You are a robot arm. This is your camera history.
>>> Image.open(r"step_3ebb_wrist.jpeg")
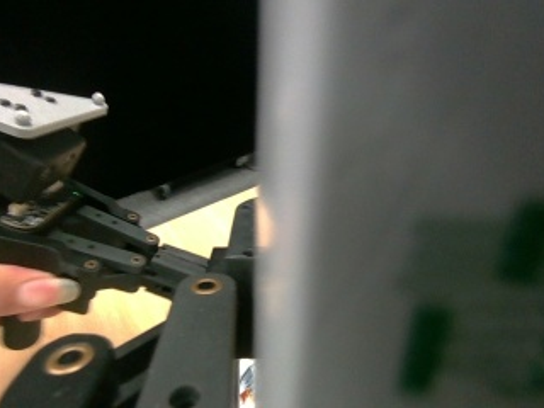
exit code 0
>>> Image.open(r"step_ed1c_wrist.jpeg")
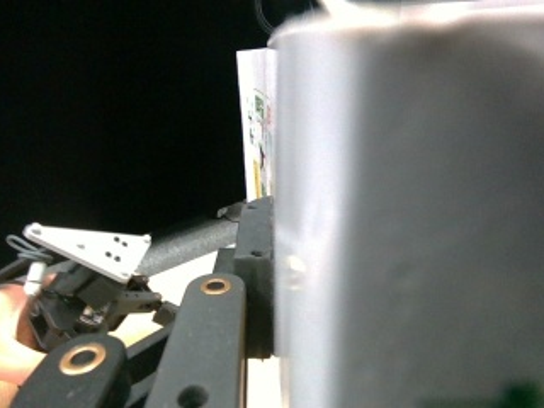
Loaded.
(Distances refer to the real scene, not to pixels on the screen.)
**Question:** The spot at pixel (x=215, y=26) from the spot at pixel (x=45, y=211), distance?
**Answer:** 0.854 metres.

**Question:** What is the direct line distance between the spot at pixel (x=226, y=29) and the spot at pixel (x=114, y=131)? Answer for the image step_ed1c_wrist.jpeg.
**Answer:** 0.539 metres.

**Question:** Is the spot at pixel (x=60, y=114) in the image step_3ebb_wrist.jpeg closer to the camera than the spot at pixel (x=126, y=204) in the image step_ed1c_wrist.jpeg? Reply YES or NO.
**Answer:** YES.

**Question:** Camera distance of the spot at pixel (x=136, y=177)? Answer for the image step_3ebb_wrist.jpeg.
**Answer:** 1.389 metres.

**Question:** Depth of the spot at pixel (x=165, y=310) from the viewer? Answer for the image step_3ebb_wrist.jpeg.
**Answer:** 0.333 metres.

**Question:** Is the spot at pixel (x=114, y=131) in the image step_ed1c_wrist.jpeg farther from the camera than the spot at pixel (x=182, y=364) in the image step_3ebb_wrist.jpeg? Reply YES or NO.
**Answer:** YES.

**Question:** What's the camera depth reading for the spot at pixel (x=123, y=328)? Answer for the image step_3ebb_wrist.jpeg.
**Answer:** 0.320 metres.

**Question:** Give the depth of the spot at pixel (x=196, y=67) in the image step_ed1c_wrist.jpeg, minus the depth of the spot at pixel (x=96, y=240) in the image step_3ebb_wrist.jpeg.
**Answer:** 1.103 metres.

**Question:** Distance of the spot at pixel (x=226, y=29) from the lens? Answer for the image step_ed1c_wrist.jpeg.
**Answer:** 1.326 metres.

